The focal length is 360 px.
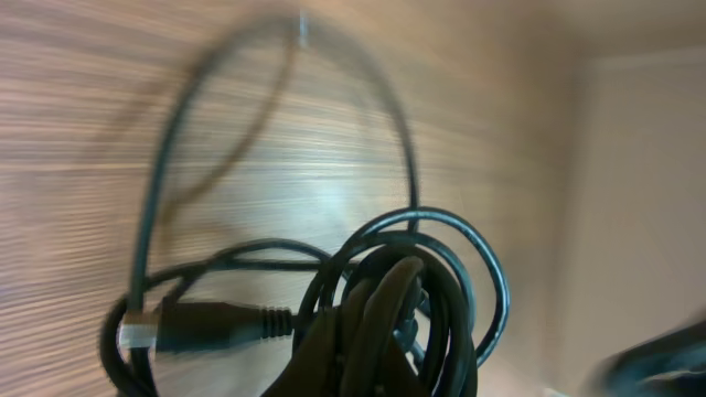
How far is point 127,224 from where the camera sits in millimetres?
157

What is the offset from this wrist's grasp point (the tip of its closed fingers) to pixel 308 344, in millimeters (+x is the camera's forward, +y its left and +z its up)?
(-25, 8, 5)

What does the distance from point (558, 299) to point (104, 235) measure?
2.625 feet

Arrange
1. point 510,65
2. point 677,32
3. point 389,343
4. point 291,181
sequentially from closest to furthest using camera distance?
point 389,343
point 291,181
point 510,65
point 677,32

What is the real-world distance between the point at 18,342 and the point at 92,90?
101mm

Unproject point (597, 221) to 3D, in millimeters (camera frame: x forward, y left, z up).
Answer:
(787, -541, -48)

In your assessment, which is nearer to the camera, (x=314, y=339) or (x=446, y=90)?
(x=314, y=339)

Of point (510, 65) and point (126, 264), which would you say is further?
point (510, 65)

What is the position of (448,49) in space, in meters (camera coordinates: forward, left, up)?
(0.322, -0.085, 0.136)

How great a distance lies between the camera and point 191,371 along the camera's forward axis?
0.186 metres

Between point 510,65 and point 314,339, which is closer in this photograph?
point 314,339

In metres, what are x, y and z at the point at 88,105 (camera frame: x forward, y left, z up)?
(0.142, 0.106, 0.038)

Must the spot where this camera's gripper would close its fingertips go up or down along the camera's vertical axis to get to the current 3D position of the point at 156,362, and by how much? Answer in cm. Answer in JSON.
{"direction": "down", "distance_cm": 4.6}

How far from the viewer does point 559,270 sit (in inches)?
27.70

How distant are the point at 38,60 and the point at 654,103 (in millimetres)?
951

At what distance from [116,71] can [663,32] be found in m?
0.859

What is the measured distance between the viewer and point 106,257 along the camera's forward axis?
0.152 metres

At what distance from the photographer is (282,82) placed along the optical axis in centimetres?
20.4

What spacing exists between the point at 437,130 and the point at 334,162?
0.421ft

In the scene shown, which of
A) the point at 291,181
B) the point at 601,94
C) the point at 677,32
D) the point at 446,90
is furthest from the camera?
the point at 601,94

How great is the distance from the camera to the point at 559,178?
62.4 centimetres

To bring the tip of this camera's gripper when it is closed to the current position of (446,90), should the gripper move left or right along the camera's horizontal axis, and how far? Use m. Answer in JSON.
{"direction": "right", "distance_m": 0.086}

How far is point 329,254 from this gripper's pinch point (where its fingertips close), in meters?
0.154

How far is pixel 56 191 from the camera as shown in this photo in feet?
0.452

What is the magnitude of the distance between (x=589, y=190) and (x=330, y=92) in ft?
2.581

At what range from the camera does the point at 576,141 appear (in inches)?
26.40

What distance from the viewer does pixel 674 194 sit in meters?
0.703
